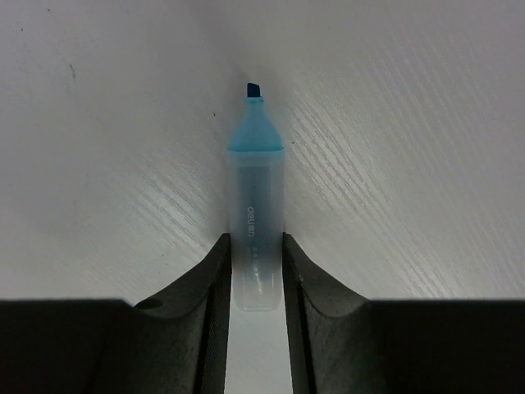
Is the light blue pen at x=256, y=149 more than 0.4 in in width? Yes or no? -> Yes
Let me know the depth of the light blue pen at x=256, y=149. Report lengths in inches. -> 4.9 in
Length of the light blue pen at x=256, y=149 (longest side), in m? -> 0.103 m
